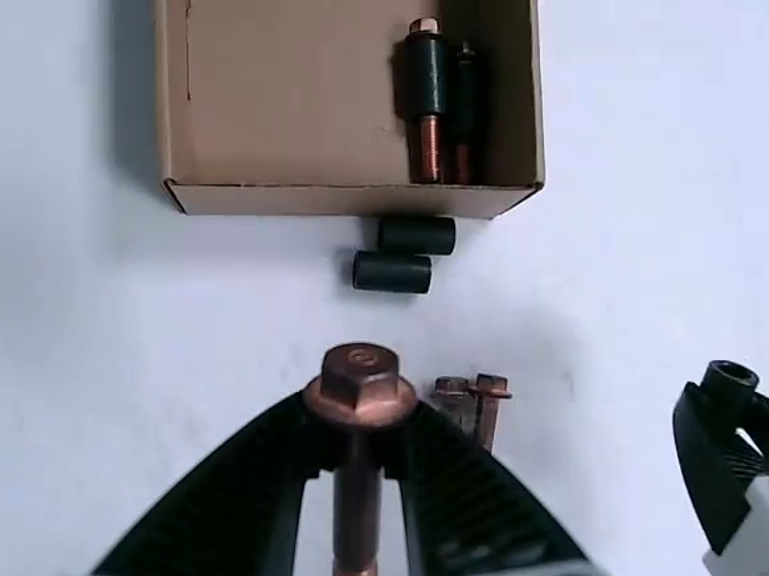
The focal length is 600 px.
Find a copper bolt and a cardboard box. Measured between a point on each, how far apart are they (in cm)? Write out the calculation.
Copper bolt: at (491, 387), depth ~ 27.7 cm
Cardboard box: at (279, 122), depth ~ 30.1 cm
Gap in the image plane ~ 16.6 cm
Depth gap = 30.1 - 27.7 = 2.4 cm
Distance = sqrt(gap in the image plane**2 + depth gap**2) = sqrt(16.6**2 + 2.4**2) = 16.8 cm
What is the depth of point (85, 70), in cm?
27.9
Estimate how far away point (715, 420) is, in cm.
23.3
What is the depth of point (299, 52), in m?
0.309
